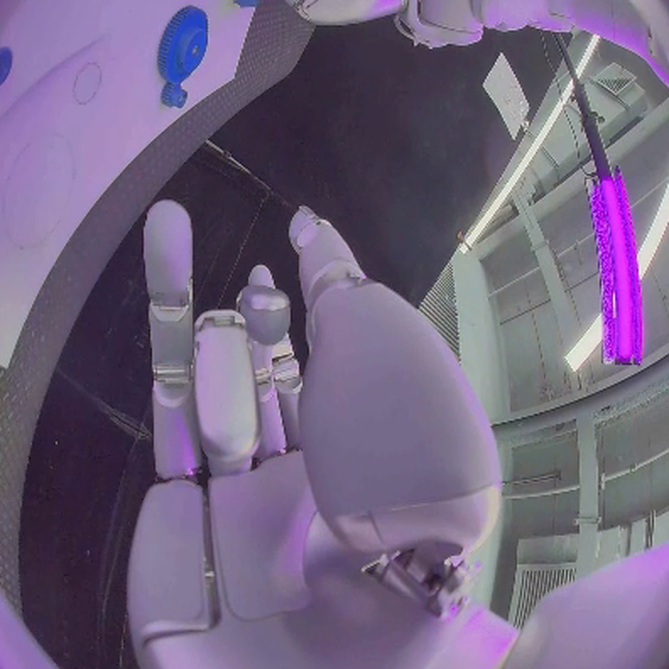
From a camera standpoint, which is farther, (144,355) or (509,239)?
(509,239)

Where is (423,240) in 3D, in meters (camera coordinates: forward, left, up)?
(1.055, -0.449, 0.372)

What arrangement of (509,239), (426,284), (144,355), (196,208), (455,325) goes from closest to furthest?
(144,355) < (196,208) < (426,284) < (455,325) < (509,239)

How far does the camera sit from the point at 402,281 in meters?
1.170

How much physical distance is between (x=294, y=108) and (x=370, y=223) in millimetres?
519

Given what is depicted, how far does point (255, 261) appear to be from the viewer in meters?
0.753

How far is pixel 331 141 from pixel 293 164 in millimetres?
176

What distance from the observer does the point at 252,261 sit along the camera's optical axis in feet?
2.447

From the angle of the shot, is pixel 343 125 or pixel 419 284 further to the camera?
pixel 419 284

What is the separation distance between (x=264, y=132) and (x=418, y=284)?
0.964 meters

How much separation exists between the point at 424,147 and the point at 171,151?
0.979 meters

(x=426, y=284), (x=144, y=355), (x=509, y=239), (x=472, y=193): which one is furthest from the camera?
(x=509, y=239)

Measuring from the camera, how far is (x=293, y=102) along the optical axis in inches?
26.78

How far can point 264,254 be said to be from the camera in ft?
2.544

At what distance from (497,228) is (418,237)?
8.072 feet

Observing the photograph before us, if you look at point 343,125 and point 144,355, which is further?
point 343,125

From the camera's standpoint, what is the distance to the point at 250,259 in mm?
744

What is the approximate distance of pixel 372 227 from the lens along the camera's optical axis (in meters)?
0.994

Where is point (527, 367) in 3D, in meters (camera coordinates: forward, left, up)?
(2.013, -2.157, -0.333)

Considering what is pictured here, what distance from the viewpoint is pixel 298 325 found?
0.828m

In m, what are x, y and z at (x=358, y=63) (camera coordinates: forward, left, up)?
(0.618, -0.102, 0.825)

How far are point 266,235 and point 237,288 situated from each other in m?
0.198

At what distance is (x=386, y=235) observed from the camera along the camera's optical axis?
1022 millimetres
